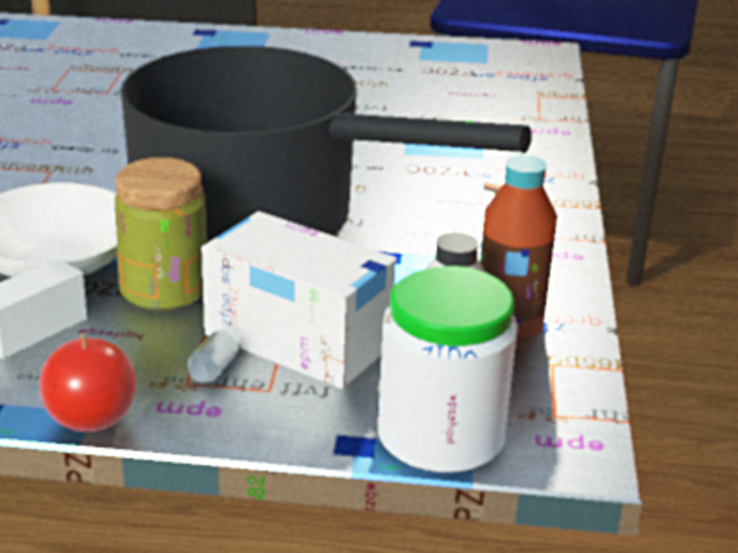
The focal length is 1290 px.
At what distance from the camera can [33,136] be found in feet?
4.15

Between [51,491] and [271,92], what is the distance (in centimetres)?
86.1

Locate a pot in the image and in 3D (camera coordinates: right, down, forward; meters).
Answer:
[280, 160], at (-0.071, -0.093, 1.025)

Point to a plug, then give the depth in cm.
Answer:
[214, 355], 90.2 cm

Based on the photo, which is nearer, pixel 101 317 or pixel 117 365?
pixel 117 365

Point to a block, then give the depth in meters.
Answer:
(29, 308), 0.929 meters

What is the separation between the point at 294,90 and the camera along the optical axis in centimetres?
118.3

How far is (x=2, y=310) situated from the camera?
0.91 metres

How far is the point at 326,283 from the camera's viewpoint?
0.89 meters

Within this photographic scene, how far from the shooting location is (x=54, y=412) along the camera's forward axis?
832 mm

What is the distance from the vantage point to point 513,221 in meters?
0.93

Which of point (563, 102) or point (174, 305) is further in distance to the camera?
point (563, 102)

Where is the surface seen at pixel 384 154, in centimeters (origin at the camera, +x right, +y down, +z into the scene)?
(1.4, -11.8, 125.2)

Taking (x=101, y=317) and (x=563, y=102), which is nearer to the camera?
(x=101, y=317)

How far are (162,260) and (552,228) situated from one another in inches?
11.39

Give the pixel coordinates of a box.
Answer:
(300, 296)

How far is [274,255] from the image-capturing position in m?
0.92

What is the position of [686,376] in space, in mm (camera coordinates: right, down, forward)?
(515, 163, 2124)

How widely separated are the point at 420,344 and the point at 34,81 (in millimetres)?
763

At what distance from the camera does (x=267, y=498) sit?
33.26 inches

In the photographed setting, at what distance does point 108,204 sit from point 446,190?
31.1cm
